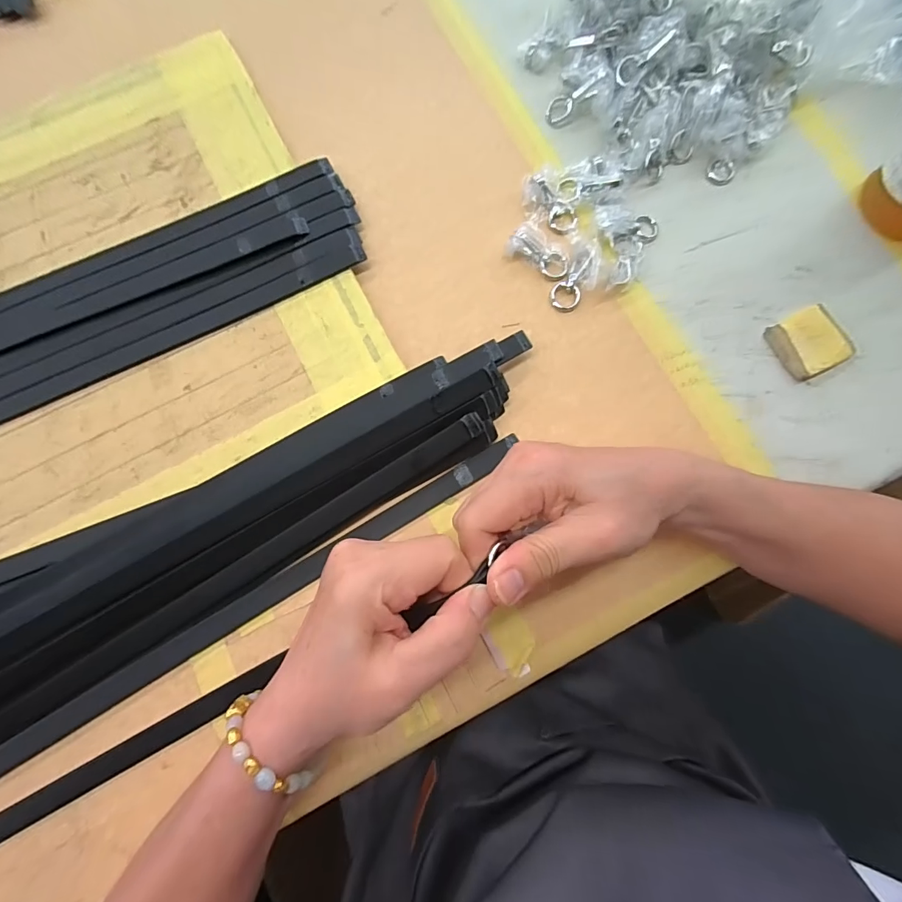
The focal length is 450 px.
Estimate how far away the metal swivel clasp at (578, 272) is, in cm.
34.0
